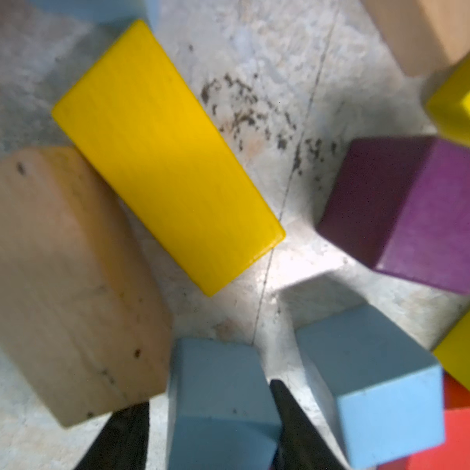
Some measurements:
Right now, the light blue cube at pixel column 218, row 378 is 1.7 cm from the gripper tips.
